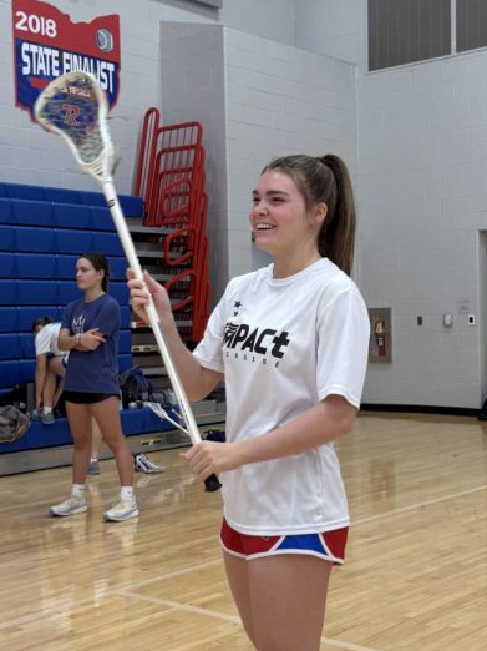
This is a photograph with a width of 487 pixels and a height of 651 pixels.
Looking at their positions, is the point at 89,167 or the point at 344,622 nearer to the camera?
the point at 89,167

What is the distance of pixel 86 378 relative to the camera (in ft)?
20.8

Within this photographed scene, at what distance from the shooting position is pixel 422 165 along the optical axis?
1287 cm

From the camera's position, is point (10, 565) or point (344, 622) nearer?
point (344, 622)

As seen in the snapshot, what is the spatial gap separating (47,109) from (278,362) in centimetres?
142

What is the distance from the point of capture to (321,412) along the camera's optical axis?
2069 millimetres

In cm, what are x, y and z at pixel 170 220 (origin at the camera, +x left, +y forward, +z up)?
(83, 1179, 119)

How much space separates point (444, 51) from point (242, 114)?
2735 millimetres

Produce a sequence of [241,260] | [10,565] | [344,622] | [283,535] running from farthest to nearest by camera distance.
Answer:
[241,260] > [10,565] > [344,622] > [283,535]

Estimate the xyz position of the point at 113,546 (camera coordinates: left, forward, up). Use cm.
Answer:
(72, 577, -123)

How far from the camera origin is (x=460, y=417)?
12435 mm

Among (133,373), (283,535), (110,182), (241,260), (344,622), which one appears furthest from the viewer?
(241,260)

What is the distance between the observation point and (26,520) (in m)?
6.61

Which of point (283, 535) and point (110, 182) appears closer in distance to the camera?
point (283, 535)

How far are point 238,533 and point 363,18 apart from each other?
39.7 ft

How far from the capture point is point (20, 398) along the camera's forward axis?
30.2 feet

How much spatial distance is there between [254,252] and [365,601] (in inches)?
312

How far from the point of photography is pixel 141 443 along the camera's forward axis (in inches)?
380

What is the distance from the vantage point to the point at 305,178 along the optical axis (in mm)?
2287

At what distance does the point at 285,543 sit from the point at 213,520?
14.6 feet

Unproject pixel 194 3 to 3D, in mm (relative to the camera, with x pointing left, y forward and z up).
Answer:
(577, 12452, 3835)

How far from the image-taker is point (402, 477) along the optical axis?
8052 millimetres

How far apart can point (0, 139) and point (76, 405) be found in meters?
4.63
